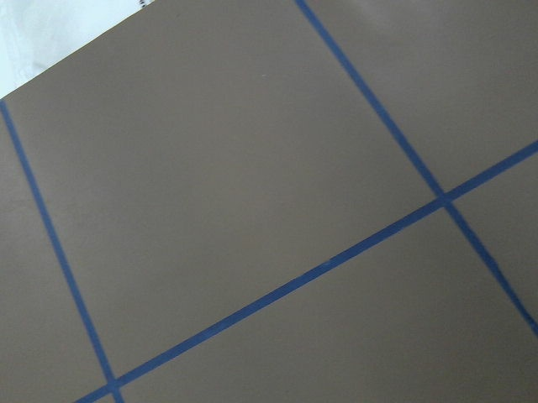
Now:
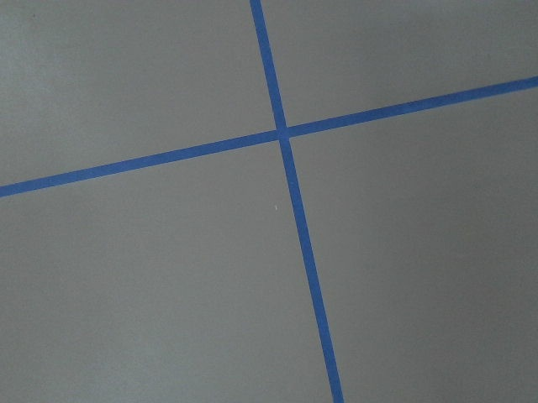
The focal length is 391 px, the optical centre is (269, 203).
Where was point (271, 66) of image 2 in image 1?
[93, 329]
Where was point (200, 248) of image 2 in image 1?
out of view
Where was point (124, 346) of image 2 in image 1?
out of view
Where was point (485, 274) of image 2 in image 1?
out of view
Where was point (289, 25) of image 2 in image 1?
[100, 290]
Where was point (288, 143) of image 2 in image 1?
[119, 393]
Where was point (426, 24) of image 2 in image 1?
[204, 255]
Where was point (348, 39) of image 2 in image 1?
[146, 287]
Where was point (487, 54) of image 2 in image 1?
[261, 263]
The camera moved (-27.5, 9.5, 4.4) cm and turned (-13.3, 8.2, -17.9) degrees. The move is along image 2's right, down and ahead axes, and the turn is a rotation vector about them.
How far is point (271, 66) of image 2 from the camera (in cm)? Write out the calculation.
Same point in image 1: (93, 329)
Lens distortion: small
Without the rotation = (93, 329) rotated by (13.3, -8.2, 17.9) degrees = (10, 171)
Shift in x = 10 - 271 = -261 px
Pixels from centre = 10 - 269 = -259 px
Depth = (focal length · move right - pixels from centre · move ahead) / shift = (391 · (-27.5) - (-259) · 4.4) / (-261) = (-10752.5 - (-1139.6)) / (-261) = -9612.9 / (-261) = 36.8 cm
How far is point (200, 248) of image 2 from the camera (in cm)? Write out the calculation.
Same point in image 1: out of view, so can't triangulate
Depth by eye ≈ 37.0 cm
